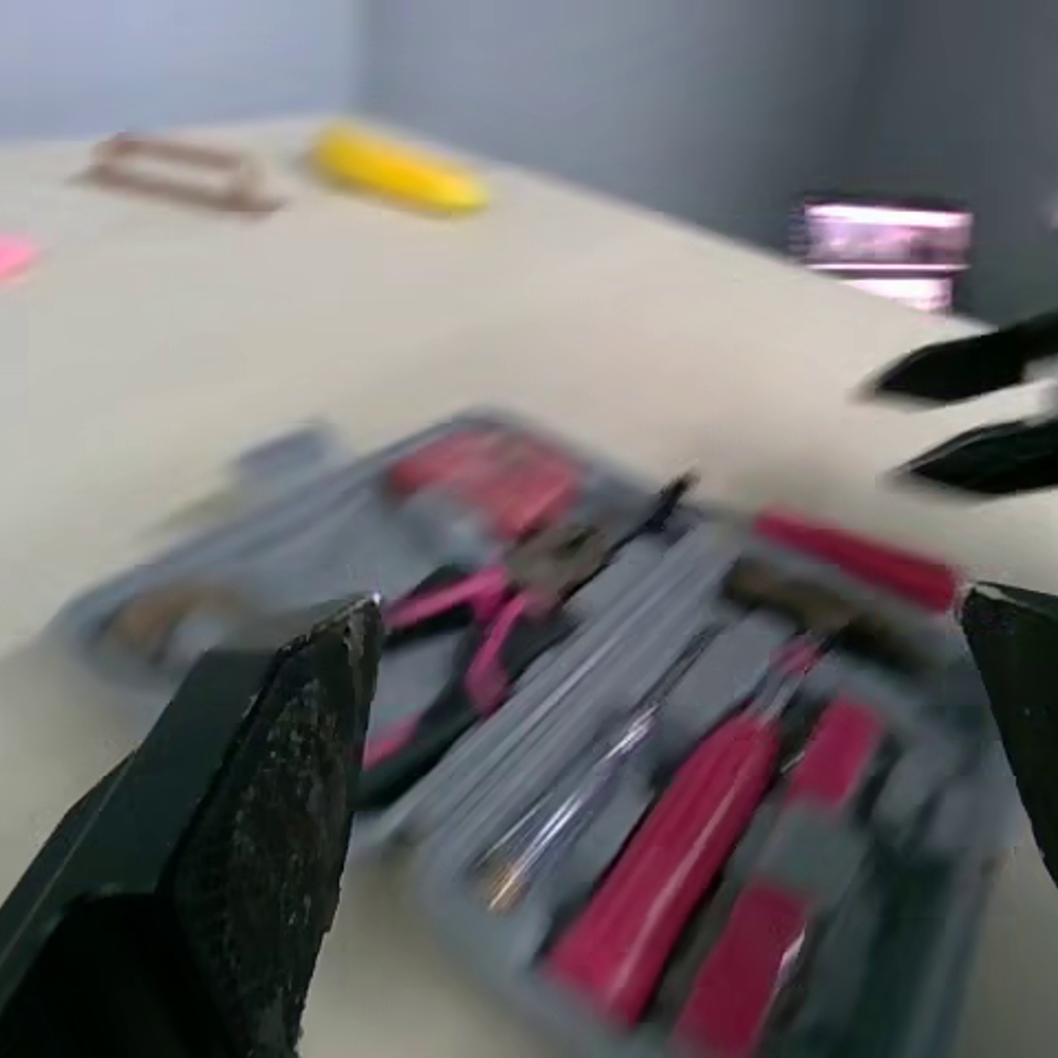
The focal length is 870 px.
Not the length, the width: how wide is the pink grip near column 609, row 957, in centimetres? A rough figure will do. About 2cm.
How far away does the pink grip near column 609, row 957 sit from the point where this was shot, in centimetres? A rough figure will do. That's 19cm.
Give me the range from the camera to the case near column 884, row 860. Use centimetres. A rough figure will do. The camera is 23cm from the case near column 884, row 860.
